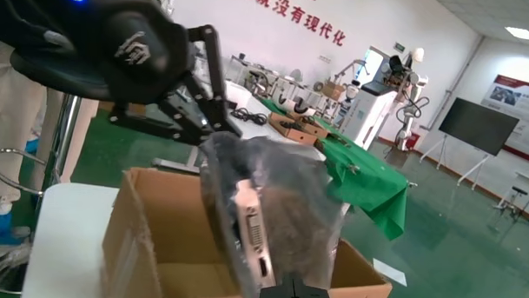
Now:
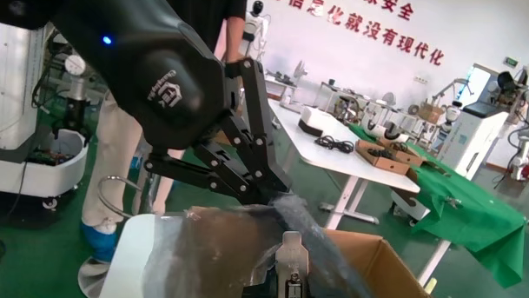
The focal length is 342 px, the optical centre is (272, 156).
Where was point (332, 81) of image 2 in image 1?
[242, 55]
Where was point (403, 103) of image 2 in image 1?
[309, 80]
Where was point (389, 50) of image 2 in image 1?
[297, 28]
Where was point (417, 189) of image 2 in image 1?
[323, 158]
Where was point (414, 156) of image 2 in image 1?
[320, 129]
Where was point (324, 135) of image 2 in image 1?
[239, 107]
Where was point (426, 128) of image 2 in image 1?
[329, 104]
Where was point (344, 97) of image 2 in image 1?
[254, 72]
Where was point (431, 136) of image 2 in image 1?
[333, 112]
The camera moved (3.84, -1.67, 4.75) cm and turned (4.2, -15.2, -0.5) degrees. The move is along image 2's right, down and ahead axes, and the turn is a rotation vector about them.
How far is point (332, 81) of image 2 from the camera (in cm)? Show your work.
Match in image 1: (242, 55)
Lens distortion: small
Without the rotation = (242, 55) rotated by (-4.2, 15.2, 0.5) degrees = (334, 81)
Disparity in x = 334 - 332 = 2 px, too small to triangulate
Depth ~ 598.9 cm
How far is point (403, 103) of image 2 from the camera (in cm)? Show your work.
Match in image 1: (309, 80)
Lens distortion: small
Without the rotation = (309, 80) rotated by (-4.2, 15.2, 0.5) degrees = (405, 103)
Disparity in x = 405 - 403 = 2 px, too small to triangulate
Depth ~ 649.6 cm
